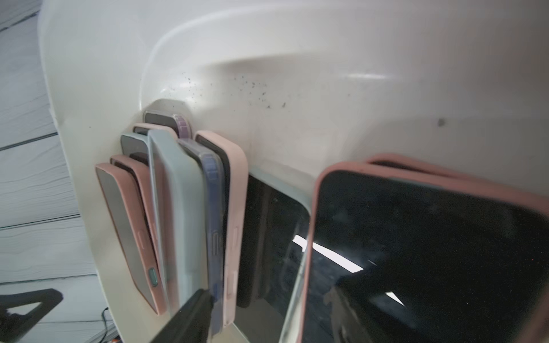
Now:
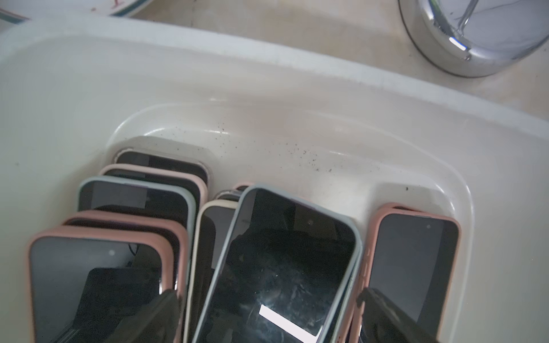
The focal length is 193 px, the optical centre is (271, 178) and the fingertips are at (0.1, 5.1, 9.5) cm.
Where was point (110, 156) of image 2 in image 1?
[142, 119]
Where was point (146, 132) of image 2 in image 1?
[158, 94]
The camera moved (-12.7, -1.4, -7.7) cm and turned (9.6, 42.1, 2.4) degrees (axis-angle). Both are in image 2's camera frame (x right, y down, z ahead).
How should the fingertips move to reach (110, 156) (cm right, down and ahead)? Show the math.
Same point in image 1: (142, 119)
Lens distortion: small
With the camera's turn undone = (142, 119) rotated by (-9.6, -42.1, -2.4) degrees = (-439, 89)
Shift in x = -439 − 110 = -549 px
Pixels from centre = -439 − 271 = -710 px
Depth = (focal length × move right − pixels from centre × move ahead) ÷ shift = (193 × (-12.7) − (-710) × (-7.7)) ÷ (-549) = (-2451.1 − 5467) ÷ (-549) = -7918.1 ÷ (-549) = 14.4 cm
Right of the camera = (x − centre x) × depth ÷ focal length = (110 − 271) × 14.4 ÷ 193 = -12.0 cm
Down from the camera = (y − centre y) × depth ÷ focal length = (156 − 178) × 14.4 ÷ 193 = -1.6 cm
Offset = (right, down, depth) − fingertips = (-12.0, -1.6, 14.4) − (0.1, 5.1, 9.5) = (-12.1, -6.7, 4.9) cm
Would closing now pinch that exact spot? no
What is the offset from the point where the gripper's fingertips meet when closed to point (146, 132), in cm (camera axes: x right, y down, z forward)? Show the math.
Same point in image 1: (158, 94)
Lens distortion: small
With the camera's turn undone = (158, 94) rotated by (-9.6, -42.1, -2.4) degrees = (-284, 44)
Shift in x = -284 − 146 = -430 px
Pixels from centre = -284 − 271 = -555 px
Depth = (focal length × move right − pixels from centre × move ahead) ÷ shift = (193 × (-12.7) − (-555) × (-7.7)) ÷ (-430) = (-2451.1 − 4273.5) ÷ (-430) = -6724.6 ÷ (-430) = 15.6 cm
Right of the camera ≈ -10.1 cm
Down from the camera ≈ -3.5 cm
Offset = (right, down, depth) − fingertips = (-10.1, -3.5, 15.6) − (0.1, 5.1, 9.5) = (-10.2, -8.6, 6.1) cm
Would closing now pinch that exact spot? no
